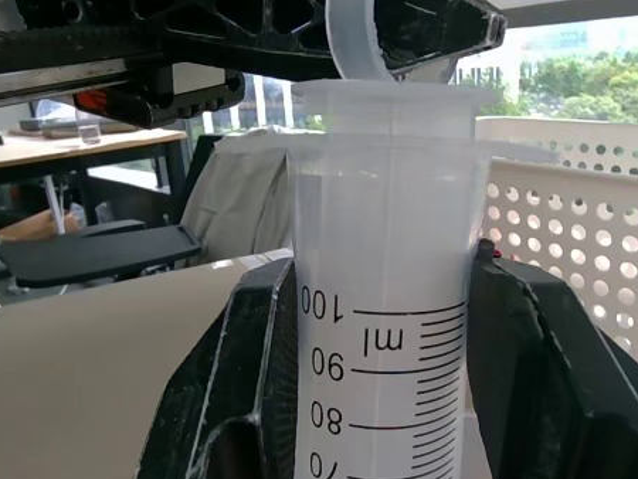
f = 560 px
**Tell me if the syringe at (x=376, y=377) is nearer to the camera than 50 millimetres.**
No

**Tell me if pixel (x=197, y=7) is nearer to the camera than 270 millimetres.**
Yes

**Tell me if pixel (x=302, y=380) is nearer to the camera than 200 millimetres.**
Yes

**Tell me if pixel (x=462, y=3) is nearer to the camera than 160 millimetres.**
Yes

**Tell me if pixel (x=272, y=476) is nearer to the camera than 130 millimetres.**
Yes

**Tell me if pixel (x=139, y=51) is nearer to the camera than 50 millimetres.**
No

